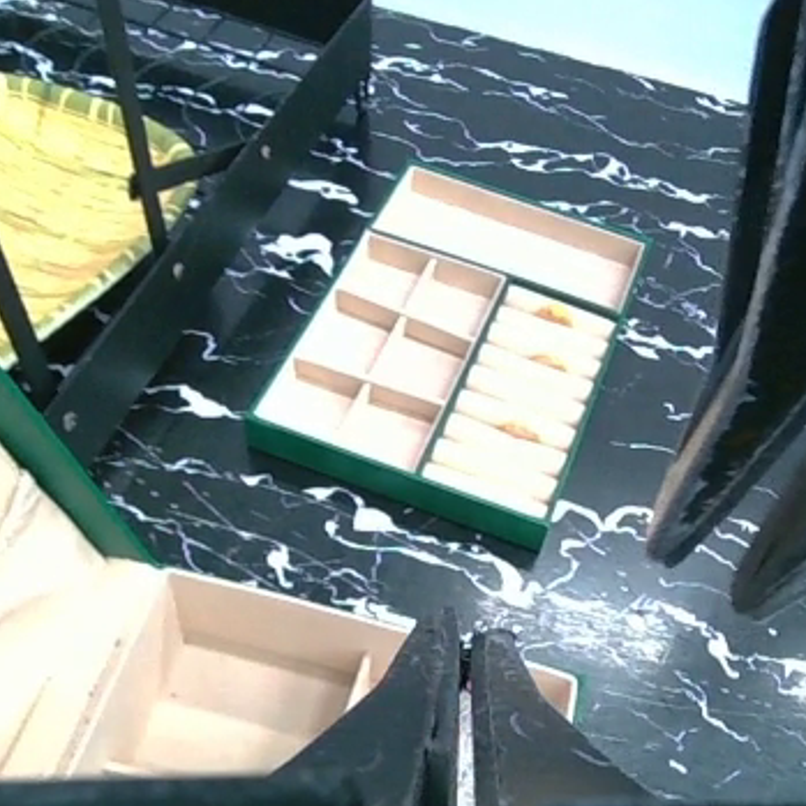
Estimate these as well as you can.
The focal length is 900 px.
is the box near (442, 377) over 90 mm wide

yes

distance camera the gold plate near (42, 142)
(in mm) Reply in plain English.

It's roughly 485 mm from the lens.

